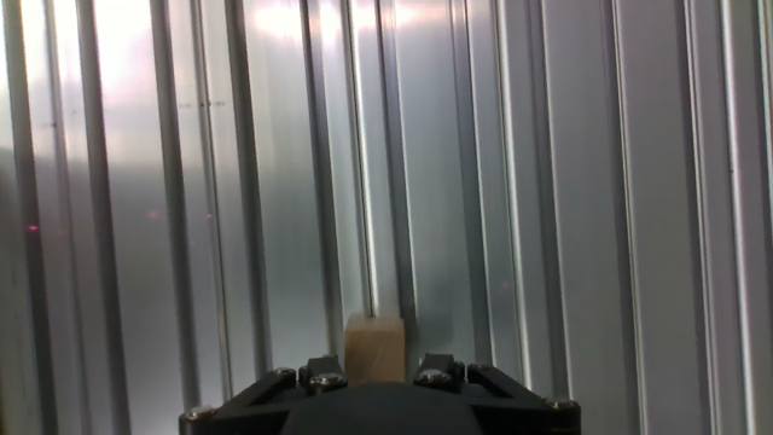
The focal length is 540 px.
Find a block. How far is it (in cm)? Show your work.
Pixel: (375, 351)
Edges: (346, 349), (405, 349)
Apparent size = 405 - 346 = 59 px
Real size ~ 2.9 cm
Distance from the camera = focal length * real size / apparent size = 540 * 2.9 / 59 = 26.5 cm
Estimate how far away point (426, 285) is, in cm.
29.6
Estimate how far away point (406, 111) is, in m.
0.293
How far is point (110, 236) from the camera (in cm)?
29.7
